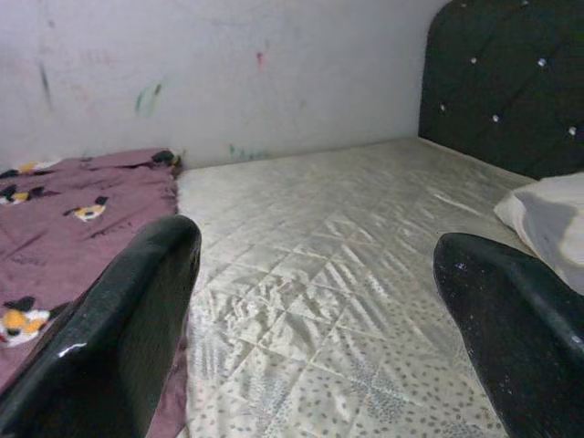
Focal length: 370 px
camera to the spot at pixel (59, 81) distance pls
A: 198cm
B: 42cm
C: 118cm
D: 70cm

C

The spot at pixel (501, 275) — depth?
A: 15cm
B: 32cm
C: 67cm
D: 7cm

D

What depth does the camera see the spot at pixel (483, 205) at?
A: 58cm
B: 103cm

B

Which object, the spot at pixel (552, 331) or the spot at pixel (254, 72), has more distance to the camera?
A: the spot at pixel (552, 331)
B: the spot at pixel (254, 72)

B

